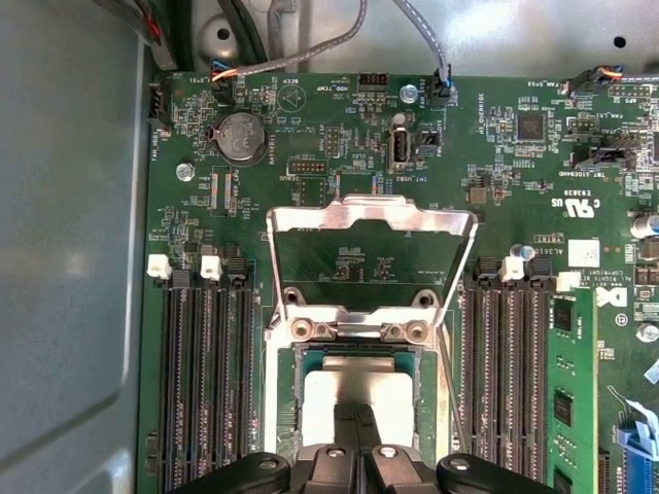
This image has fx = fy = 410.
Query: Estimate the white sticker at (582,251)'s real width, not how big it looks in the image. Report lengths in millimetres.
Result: From the image, the width of the white sticker at (582,251) is estimated at 13 millimetres.
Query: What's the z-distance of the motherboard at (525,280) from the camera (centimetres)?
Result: The motherboard at (525,280) is at a depth of 15.8 centimetres.
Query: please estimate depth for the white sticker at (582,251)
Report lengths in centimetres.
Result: The z-distance from the camera to the white sticker at (582,251) is 17.0 centimetres.
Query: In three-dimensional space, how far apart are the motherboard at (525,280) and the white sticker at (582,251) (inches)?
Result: The direct distance between the motherboard at (525,280) and the white sticker at (582,251) works out to 1.3 inches.
